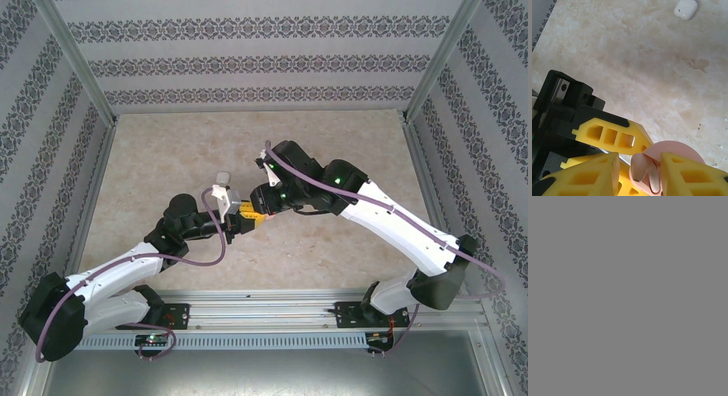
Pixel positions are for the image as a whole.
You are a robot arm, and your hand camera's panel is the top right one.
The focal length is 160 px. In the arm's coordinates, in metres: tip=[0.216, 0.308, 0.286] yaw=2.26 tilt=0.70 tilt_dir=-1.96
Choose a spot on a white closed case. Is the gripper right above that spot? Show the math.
White closed case: pixel (686, 8)
Going straight down, the gripper lands at: (640, 159)
Gap right in the image ≈ 0.016 m
Gap up in the image ≈ 0.274 m
Image right, in the arm's axes = (cos(yaw), sin(yaw)) = (cos(2.26), sin(2.26)) = (-0.636, 0.772)
Image up, in the arm's axes = (-sin(yaw), cos(yaw)) = (-0.772, -0.636)
Move = gap right · image right + gap up · image up = 0.016 · (-0.636, 0.772) + 0.274 · (-0.772, -0.636) = (-0.222, -0.162) m
Target = tip + move = (0.216, 0.308) + (-0.222, -0.162) = (-0.006, 0.146) m
Length of the move = √((-0.222)² + (-0.162)²) = 0.275 m
Lined up (within 0.02 m)? 0.275 ≥ 0.02, so no
